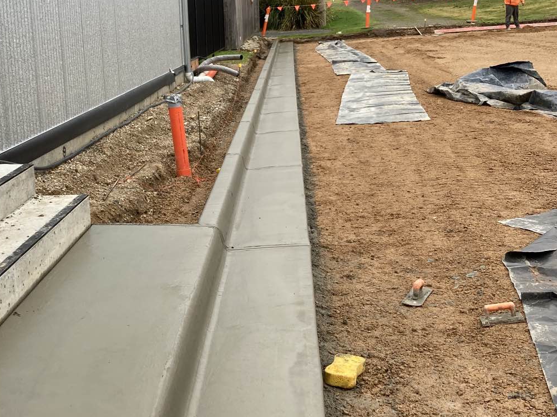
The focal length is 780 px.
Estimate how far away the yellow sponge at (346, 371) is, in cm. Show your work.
Endpoints: (323, 371), (362, 371)
Real size ≈ 17.2 cm
Apparent size = 362 - 323 = 39 px
Distance = focal length * real size / apparent size = 780 * 17.2 / 39 = 344.0 cm
